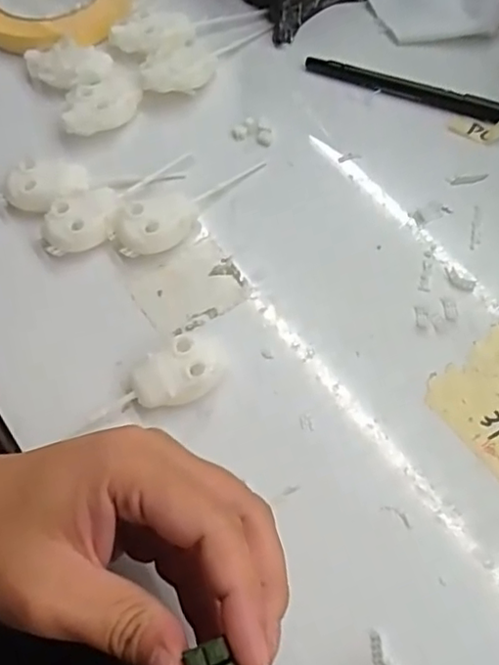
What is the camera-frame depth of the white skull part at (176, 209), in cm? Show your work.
Opposite edges: (117, 210), (265, 165)
Actual size across the line of sight ≈ 8.5 cm
Size in the image = sqrt((265 - 117)^2 + (210 - 165)^2) = 155 px
Focal length ≈ 620 px
Distance = focal length * actual size / size in the image = 620 * 8.5 / 155 = 34.0 cm
